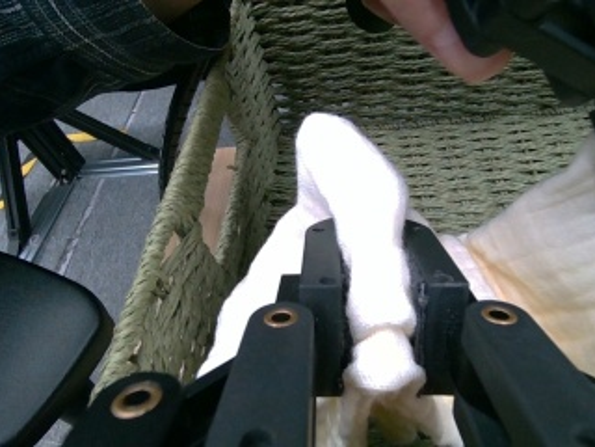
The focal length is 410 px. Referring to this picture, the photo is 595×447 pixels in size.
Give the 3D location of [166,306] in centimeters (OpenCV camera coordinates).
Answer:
(-4.5, 2.8, 14.2)

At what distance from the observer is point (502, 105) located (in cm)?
30.5

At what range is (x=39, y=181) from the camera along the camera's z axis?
4.397 feet

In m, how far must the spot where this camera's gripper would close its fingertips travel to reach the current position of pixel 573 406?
0.07

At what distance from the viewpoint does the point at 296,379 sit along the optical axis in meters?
0.05

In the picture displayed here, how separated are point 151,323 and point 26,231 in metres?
1.29

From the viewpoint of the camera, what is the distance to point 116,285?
1.05 m

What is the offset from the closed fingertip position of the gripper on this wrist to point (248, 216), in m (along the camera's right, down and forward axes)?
(-0.046, -0.010, 0.128)

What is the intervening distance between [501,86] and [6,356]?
364 mm

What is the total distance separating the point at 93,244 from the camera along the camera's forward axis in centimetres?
114.8

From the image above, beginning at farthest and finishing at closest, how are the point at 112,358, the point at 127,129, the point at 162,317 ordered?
the point at 127,129 → the point at 162,317 → the point at 112,358

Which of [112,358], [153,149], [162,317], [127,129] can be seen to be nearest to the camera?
[112,358]

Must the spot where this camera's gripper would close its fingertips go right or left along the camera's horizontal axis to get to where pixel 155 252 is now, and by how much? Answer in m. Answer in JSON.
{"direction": "left", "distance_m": 0.066}

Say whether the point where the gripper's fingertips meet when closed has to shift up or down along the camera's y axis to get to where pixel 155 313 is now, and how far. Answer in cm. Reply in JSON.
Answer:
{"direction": "down", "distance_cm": 2.3}

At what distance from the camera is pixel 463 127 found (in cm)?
31.1

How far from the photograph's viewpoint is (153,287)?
13.5 centimetres

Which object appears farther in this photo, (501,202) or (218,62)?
(501,202)

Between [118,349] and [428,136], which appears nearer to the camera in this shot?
[118,349]

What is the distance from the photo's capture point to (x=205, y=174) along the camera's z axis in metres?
0.18

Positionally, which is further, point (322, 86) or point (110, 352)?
point (322, 86)

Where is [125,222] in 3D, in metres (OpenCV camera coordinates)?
(-0.481, -0.003, 1.179)

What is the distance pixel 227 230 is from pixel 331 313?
0.14 m

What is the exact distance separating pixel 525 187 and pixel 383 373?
246 millimetres

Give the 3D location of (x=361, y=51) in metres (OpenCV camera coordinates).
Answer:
(0.047, -0.126, 0.291)

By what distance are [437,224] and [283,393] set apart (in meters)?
0.23

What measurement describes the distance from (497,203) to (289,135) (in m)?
0.17

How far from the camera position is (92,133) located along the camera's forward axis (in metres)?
1.23
